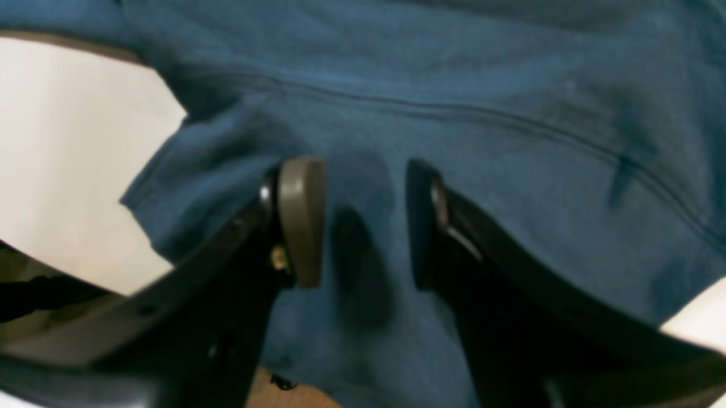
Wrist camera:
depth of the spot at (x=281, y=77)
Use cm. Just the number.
15.6
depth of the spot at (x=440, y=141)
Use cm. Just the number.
14.6
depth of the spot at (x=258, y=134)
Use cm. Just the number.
15.1
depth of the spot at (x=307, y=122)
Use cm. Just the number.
15.5
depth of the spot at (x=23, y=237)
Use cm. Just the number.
15.7
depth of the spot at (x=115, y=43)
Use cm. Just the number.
15.3
